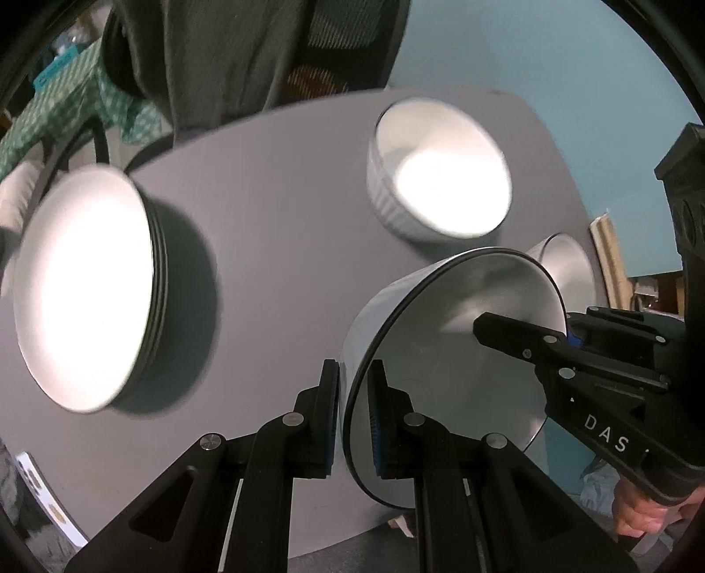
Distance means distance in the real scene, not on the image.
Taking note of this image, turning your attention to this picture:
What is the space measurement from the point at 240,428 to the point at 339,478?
8.1cm

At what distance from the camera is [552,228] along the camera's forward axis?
0.789 feet

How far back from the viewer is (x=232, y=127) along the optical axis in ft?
0.559

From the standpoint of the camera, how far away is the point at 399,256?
0.191 metres

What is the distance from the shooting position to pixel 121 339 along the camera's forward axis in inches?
5.26

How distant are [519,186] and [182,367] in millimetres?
347

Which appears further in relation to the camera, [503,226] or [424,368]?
[503,226]

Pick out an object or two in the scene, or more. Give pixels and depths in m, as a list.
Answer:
- grey table (273, 246): 0.172 m
- white bowl (444, 352): 0.136 m

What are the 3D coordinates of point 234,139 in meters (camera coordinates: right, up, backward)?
(-0.091, 0.123, -0.170)

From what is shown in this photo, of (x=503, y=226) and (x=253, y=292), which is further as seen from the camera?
(x=503, y=226)

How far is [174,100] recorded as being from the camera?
27.4cm

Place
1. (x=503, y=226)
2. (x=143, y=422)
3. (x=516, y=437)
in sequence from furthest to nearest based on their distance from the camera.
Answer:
(x=503, y=226) → (x=143, y=422) → (x=516, y=437)

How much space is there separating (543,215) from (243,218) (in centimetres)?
29.9

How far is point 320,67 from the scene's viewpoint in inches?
10.22

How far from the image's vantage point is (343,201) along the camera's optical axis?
0.608 feet

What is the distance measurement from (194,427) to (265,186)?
17.7 centimetres

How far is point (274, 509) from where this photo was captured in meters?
0.042

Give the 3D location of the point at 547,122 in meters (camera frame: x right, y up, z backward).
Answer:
(0.293, 0.260, -0.259)
